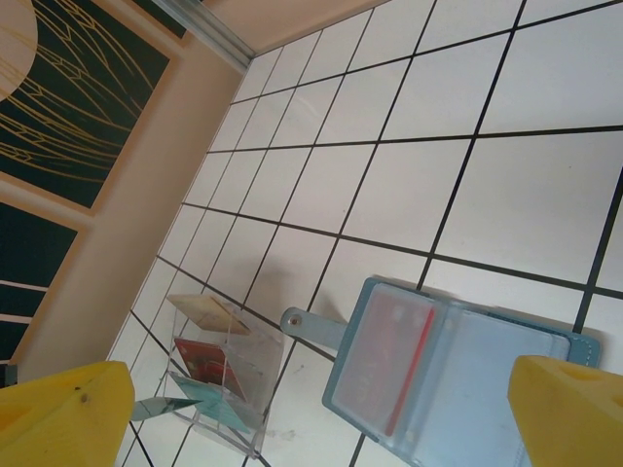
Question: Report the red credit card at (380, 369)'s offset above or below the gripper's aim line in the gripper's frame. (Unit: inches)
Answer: 5.0 down

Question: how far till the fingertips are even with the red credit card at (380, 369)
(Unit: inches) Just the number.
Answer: 5.0

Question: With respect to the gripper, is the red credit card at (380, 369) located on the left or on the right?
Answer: right

